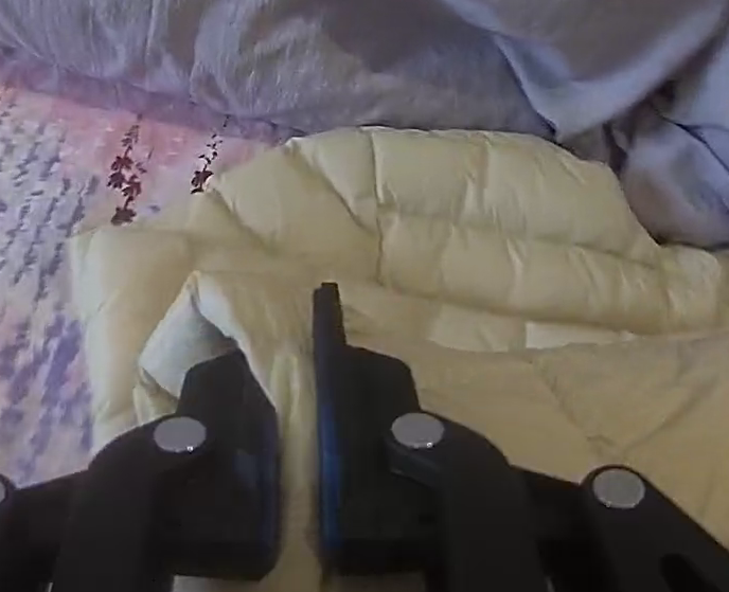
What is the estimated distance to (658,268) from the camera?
1.055 feet

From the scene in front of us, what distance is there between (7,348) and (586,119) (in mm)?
290

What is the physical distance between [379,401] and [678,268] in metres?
0.291

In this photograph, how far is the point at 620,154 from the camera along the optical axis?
348 mm

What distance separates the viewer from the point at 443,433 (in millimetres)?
83

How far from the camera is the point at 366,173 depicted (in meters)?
0.278

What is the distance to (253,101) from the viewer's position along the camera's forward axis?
0.282 meters

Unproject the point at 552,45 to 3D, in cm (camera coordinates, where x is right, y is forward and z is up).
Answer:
(8.7, 26.8, 10.9)

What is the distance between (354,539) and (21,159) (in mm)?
265

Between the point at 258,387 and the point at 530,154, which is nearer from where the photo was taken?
the point at 258,387

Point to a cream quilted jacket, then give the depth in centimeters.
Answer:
(513, 304), 28.1 centimeters

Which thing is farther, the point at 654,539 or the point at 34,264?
the point at 34,264

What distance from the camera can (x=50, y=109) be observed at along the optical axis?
11.08 inches

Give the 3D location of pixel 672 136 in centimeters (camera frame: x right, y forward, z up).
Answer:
(17.8, 33.5, 8.2)

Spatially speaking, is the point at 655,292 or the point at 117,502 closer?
the point at 117,502

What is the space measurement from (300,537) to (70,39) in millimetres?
248

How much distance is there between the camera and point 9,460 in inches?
8.71

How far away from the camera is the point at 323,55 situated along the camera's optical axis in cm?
26.9
